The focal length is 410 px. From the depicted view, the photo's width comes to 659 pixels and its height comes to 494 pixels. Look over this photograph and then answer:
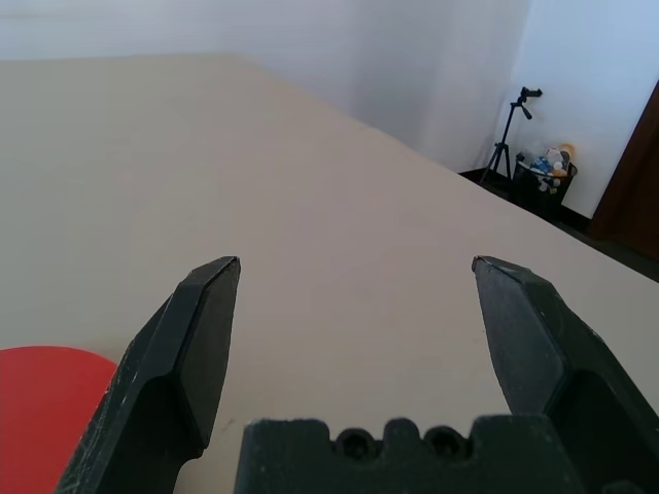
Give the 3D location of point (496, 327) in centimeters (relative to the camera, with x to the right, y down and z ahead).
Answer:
(4.4, 2.1, 10.4)

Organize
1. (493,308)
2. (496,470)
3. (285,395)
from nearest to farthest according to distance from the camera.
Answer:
1. (496,470)
2. (493,308)
3. (285,395)

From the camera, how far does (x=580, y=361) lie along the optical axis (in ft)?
0.247

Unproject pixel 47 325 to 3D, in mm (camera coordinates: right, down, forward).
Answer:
(-147, 42, 213)

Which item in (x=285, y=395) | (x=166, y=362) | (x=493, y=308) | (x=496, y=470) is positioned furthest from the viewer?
(x=285, y=395)

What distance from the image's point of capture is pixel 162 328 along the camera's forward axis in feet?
0.279

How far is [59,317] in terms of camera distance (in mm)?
219

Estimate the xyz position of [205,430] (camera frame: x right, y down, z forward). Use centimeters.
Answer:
(-2.6, 4.0, 8.8)

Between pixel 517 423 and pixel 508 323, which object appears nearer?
pixel 517 423

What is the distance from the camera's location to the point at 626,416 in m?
0.067

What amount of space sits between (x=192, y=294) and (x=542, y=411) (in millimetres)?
79

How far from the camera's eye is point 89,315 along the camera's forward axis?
0.723 ft

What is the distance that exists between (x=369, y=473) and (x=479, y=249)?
244 mm

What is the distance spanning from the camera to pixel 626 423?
0.067 metres

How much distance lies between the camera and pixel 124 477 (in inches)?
2.53

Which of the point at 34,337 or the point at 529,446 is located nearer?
the point at 529,446

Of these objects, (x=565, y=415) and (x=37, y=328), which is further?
(x=37, y=328)

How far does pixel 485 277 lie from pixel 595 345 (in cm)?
3.6

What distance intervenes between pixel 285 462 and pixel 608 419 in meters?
0.057

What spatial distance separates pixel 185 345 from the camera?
0.082 m

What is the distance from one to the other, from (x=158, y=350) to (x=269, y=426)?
0.031m

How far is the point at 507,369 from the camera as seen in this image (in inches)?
3.86
